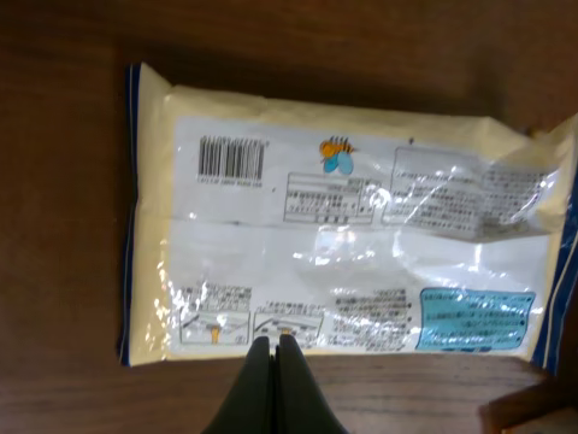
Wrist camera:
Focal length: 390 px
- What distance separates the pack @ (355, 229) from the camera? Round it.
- 7 inches
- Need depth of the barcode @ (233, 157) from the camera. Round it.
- 6 inches
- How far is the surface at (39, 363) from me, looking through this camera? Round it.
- 7 inches
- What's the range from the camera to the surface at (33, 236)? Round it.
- 7 inches
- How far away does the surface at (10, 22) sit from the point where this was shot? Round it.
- 6 inches
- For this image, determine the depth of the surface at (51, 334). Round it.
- 7 inches
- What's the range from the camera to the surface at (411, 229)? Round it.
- 7 inches
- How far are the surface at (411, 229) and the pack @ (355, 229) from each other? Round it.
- 1 inch
